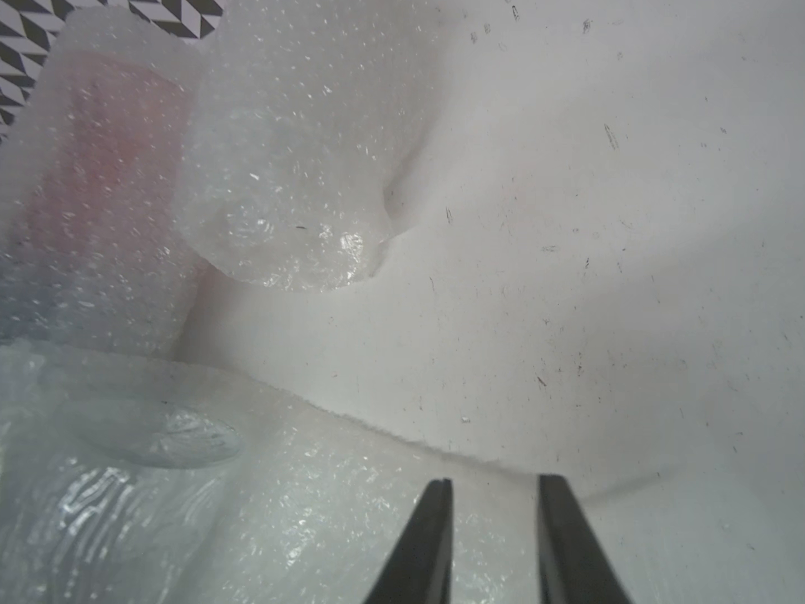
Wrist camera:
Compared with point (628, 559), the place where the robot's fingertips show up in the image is higher.
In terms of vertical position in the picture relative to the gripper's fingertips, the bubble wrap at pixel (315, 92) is further up.
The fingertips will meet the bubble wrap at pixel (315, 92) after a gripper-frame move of 3.0 inches left, 3.2 inches up and 5.5 inches forward.
